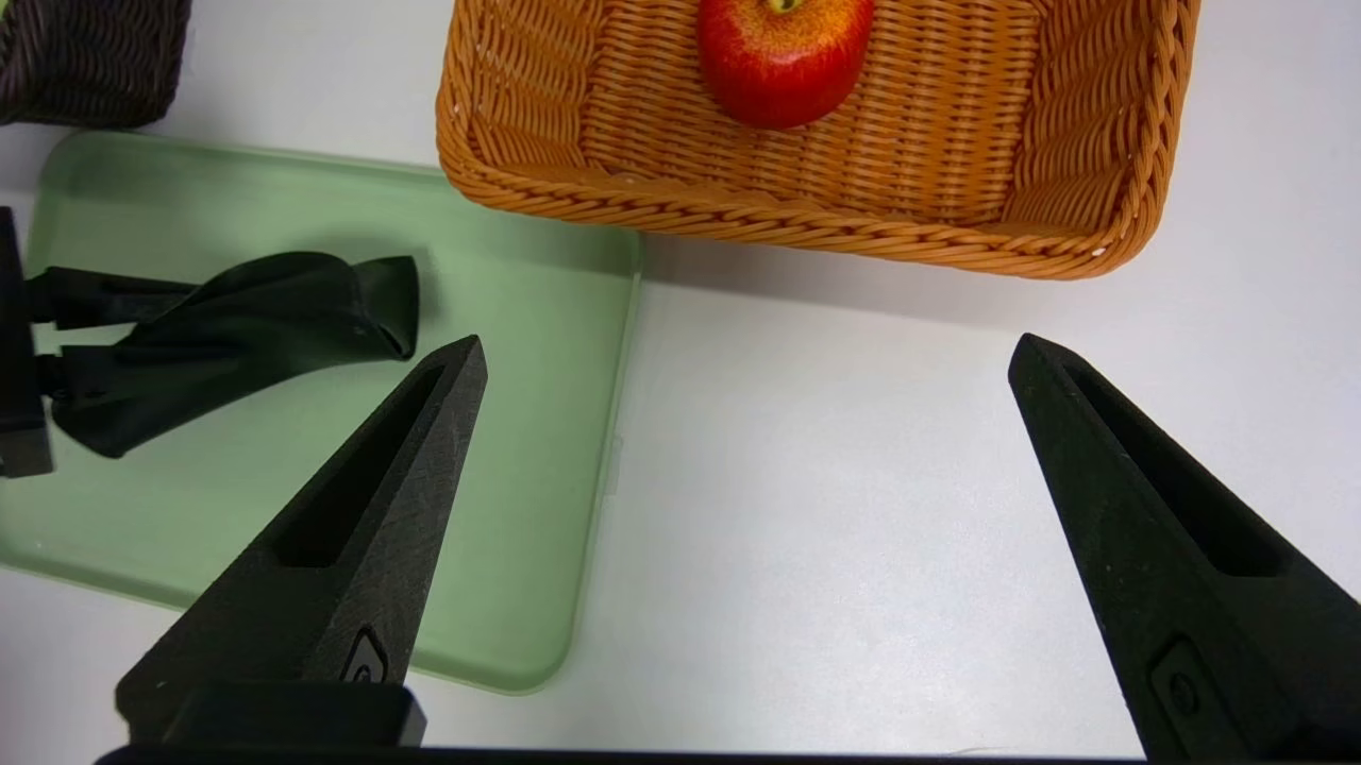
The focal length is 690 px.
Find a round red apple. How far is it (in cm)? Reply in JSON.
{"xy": [785, 53], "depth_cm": 28.5}
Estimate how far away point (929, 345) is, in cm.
35.0
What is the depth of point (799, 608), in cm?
35.0
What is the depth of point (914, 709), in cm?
33.8
